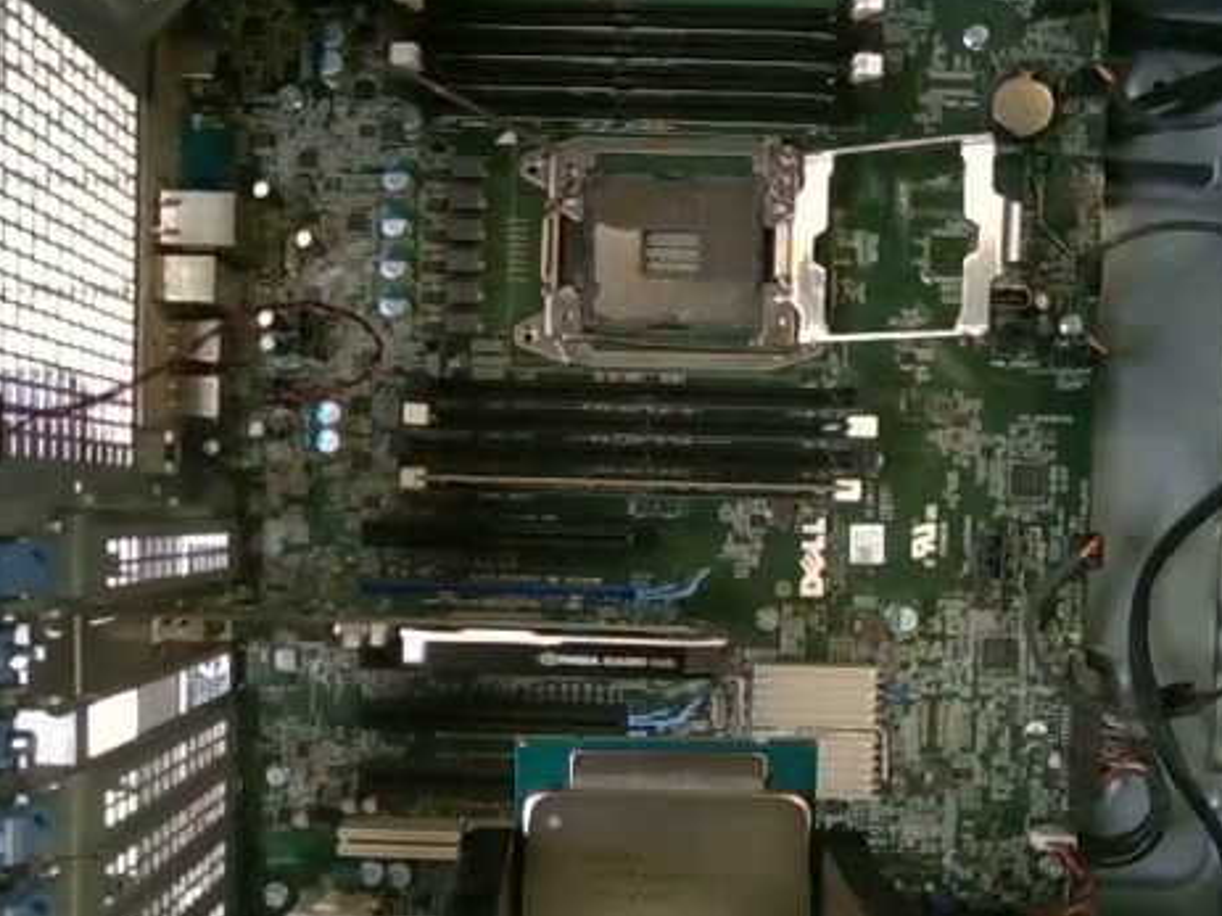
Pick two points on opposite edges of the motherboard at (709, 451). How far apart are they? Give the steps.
Real size ~ 29.2 cm
Edge pixels: (220, 451), (1088, 451)
Size in pixels = 1088 - 220 = 868 px
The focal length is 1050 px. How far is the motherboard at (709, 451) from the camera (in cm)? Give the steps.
Distance = focal length * real size / size in pixels = 1050 * 29.2 / 868 = 35.3 cm
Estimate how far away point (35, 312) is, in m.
0.26
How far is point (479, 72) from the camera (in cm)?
34.4
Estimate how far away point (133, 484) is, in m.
0.31
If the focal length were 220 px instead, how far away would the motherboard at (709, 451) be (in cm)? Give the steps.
Distance = focal length * real size / size in pixels = 220 * 29.2 / 868 = 7.4 cm
